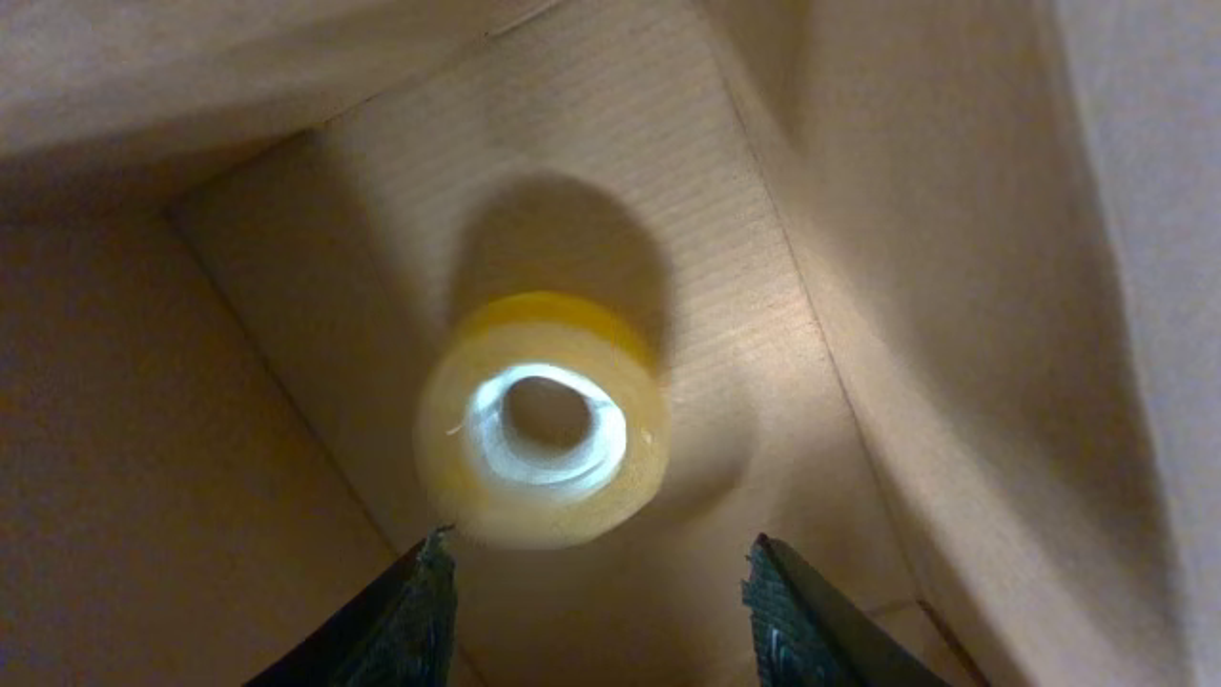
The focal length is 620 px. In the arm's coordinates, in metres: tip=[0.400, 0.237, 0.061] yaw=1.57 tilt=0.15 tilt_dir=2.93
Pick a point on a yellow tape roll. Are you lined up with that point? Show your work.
Yellow tape roll: pixel (537, 485)
Where the gripper would land: (598, 419)
Error right in the image ≈ -0.015 m
Error up in the image ≈ -0.017 m
Image right, in the arm's axes = (cos(yaw), sin(yaw)) = (cos(1.57), sin(1.57)) = (0.001, 1.000)
Image up, in the arm's axes = (-sin(yaw), cos(yaw)) = (-1.000, 0.001)
Move = error right × image right + error up × image up = -0.015 × (0.001, 1.000) + (-0.017) × (-1.000, 0.001) = (0.017, -0.015) m
Goal = tip + move = (0.400, 0.237) + (0.017, -0.015) = (0.417, 0.222) m
Length of the move = √(0.017² + (-0.015)²) = 0.023 m
Lined up (within 0.02 m)? 0.023 ≥ 0.02, so no
